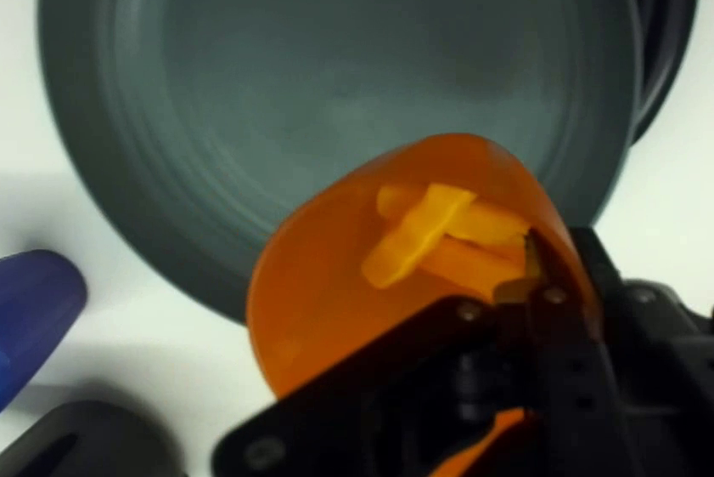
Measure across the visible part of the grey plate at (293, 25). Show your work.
True size ≈ 25.5 cm
Opposite edges: (50, 100), (634, 100)
Apparent size = 634 − 50 = 584 px
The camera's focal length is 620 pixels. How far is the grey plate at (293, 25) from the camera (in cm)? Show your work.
Distance = focal length × true size ÷ apparent size = 620 × 25.5 ÷ 584 = 27.1 cm
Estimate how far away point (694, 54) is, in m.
0.299
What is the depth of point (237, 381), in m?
0.398
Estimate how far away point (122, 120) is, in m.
0.299
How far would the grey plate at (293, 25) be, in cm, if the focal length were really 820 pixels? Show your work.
Distance = focal length × true size ÷ apparent size = 820 × 25.5 ÷ 584 = 35.8 cm
